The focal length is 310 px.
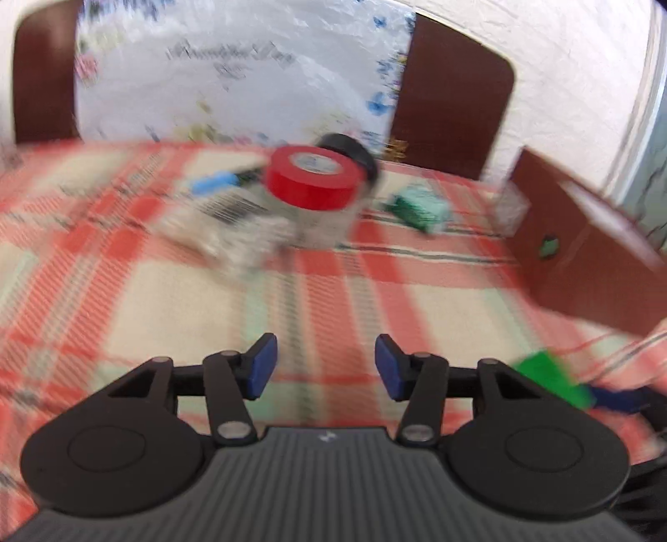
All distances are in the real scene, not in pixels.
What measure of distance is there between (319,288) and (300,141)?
0.915 ft

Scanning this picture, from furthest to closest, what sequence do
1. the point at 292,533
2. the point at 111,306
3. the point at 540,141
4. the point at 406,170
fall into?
the point at 540,141, the point at 406,170, the point at 111,306, the point at 292,533

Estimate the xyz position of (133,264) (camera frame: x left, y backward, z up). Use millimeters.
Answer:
(130, -183, 3)

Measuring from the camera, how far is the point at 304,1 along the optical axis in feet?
0.92

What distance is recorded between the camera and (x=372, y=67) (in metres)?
0.35

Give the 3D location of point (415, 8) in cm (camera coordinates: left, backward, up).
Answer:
(-12.9, -31.0, 36.9)

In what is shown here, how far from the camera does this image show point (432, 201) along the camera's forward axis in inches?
11.63

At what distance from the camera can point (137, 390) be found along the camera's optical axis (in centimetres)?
7.4

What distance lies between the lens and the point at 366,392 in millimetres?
152

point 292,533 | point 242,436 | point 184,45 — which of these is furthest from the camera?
point 184,45

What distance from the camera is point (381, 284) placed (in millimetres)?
221

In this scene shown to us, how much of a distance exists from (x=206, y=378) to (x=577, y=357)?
296 millimetres

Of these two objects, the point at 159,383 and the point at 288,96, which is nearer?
the point at 159,383

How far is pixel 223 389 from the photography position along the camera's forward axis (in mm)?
76

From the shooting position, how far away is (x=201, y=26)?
0.28m

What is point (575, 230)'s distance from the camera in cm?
20.2

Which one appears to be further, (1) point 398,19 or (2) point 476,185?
(2) point 476,185

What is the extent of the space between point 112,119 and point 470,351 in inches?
19.50

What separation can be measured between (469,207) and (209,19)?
411mm

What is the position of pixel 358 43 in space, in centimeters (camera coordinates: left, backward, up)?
(-4.4, -32.6, 29.3)

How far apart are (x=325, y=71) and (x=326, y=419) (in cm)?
39.0

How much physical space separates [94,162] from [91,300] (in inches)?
8.94

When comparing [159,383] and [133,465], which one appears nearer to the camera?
[133,465]
